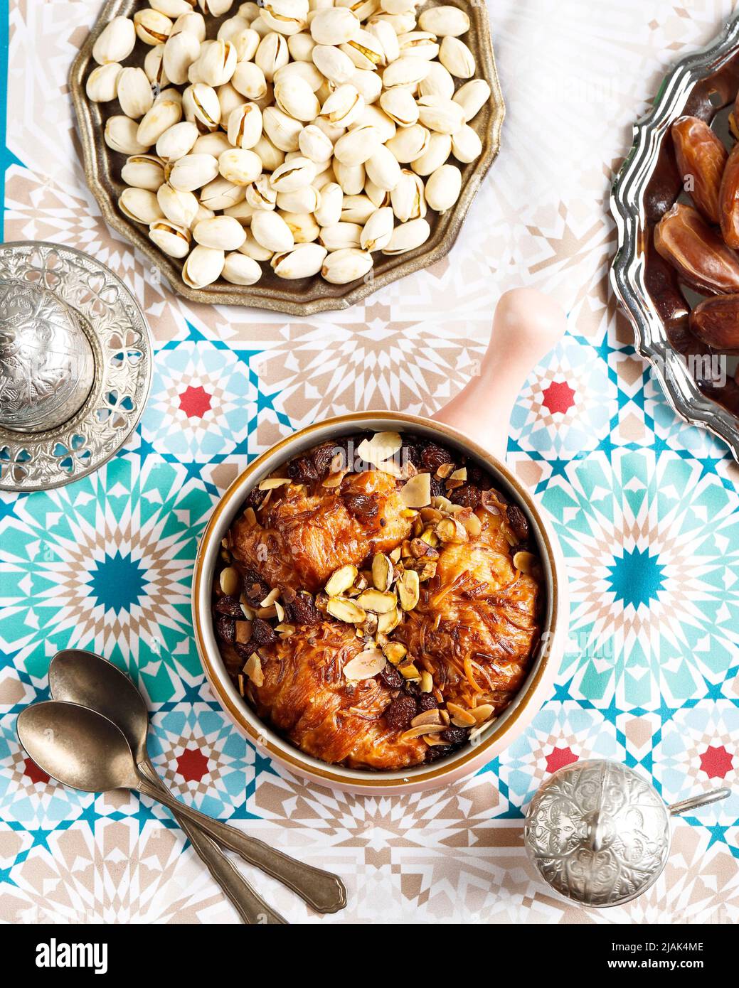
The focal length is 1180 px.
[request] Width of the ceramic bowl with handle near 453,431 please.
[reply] 0.123 m.
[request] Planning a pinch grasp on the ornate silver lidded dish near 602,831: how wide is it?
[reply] 0.053 m.
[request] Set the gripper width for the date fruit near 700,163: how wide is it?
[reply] 0.019 m.
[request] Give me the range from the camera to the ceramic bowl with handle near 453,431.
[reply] 0.411 m.
